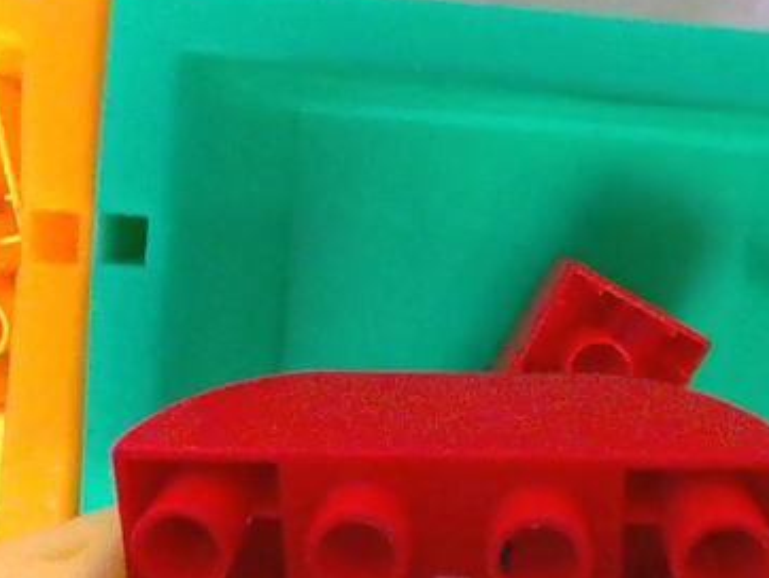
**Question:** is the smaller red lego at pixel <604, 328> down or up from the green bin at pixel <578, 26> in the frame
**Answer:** down

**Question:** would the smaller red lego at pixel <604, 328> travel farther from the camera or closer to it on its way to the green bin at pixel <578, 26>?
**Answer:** closer

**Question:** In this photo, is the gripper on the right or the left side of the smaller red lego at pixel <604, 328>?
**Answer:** left

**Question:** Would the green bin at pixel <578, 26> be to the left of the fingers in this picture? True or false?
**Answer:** False.

